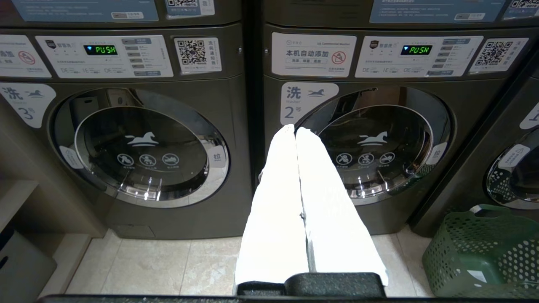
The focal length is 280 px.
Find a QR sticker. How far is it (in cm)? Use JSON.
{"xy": [199, 54], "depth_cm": 66.3}
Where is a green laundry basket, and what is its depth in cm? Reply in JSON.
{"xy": [481, 253], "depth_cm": 125.5}
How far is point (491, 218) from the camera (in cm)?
109.5
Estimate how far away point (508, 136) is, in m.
0.862
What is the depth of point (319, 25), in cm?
61.3
